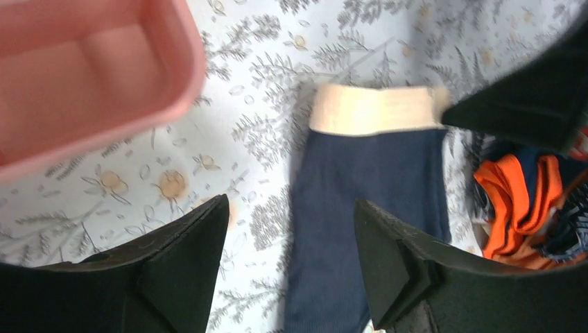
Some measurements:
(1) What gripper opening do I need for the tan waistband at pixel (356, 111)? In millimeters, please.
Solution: 36 millimeters wide.
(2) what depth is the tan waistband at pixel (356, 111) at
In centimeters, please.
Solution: I'd estimate 22.7 centimeters.
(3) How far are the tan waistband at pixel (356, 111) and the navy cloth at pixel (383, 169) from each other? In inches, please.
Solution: About 2.7 inches.
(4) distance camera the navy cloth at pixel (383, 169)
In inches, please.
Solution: Depth: 10.5 inches.
